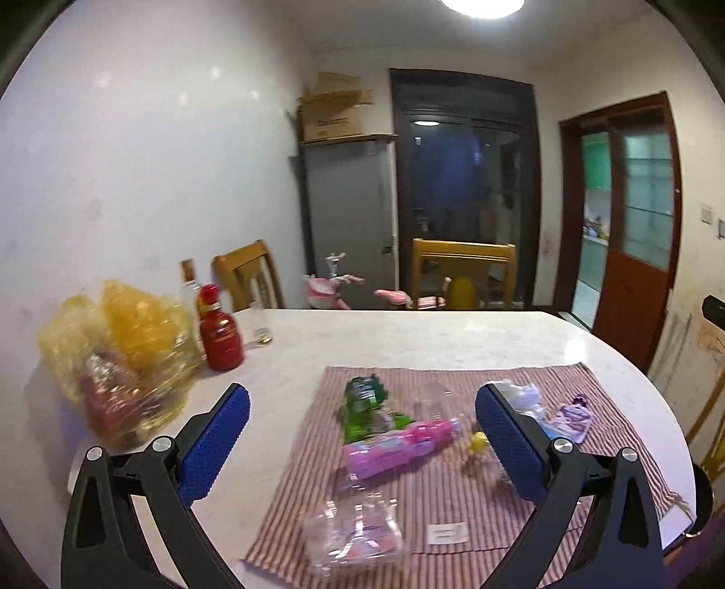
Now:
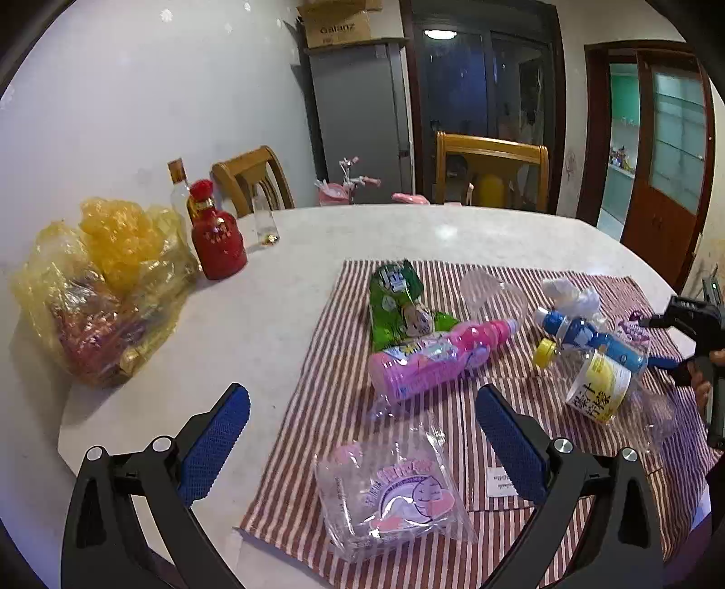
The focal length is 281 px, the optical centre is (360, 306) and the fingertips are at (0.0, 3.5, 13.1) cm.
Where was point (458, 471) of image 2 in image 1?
[406, 526]
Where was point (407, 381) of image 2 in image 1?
[368, 464]
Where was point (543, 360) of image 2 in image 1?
[476, 448]
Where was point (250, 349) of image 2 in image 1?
[250, 434]
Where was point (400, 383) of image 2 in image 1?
[364, 466]
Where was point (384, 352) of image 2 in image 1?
[353, 444]
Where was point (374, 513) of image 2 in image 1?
[342, 546]
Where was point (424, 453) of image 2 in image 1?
[379, 511]
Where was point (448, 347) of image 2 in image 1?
[400, 441]
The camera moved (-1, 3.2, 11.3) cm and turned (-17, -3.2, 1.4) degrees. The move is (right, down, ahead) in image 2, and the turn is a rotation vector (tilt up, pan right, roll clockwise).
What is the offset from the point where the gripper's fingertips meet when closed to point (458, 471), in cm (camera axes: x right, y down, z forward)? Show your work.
In image 1: (406, 526)
Lens distortion: too large to triangulate
Depth ≈ 20.2 cm
Right of the camera ≈ 8.5 cm
Down from the camera ≈ 14.3 cm
Offset = (right, down, depth) - fingertips = (8.5, 14.3, 20.2) - (0.0, 3.5, 13.1) = (8.5, 10.8, 7.1) cm
Between the fingers? no
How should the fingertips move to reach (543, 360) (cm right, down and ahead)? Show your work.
In image 1: (476, 448)
Lens distortion: too large to triangulate
Depth ≈ 24.1 cm
Right of the camera ≈ 18.9 cm
Down from the camera ≈ 5.6 cm
Offset = (right, down, depth) - fingertips = (18.9, 5.6, 24.1) - (0.0, 3.5, 13.1) = (18.9, 2.1, 11.0) cm
Between the fingers? no
